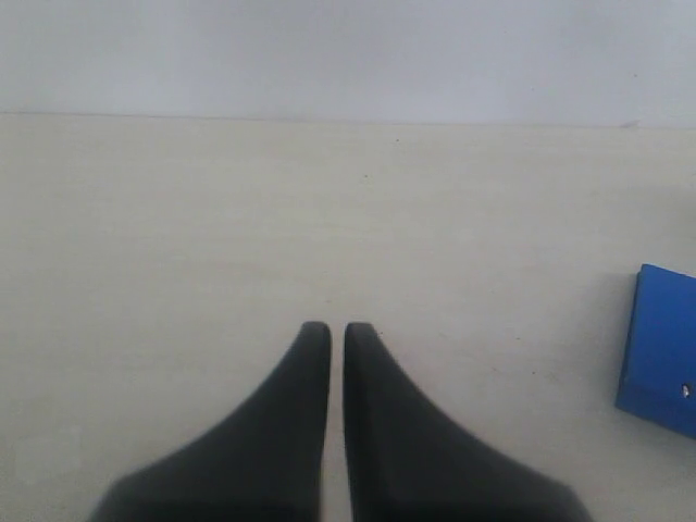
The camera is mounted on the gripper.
In this photo, of the surface at (x=520, y=477) and the surface at (x=154, y=41), the more distant one is the surface at (x=154, y=41).
The z-distance from the camera to the surface at (x=41, y=128) is 63.4 centimetres.
The estimated distance from the surface at (x=360, y=288) to the surface at (x=520, y=477) is 35.5 centimetres.
The distance between the lens and the surface at (x=232, y=300) is 40.1 centimetres.
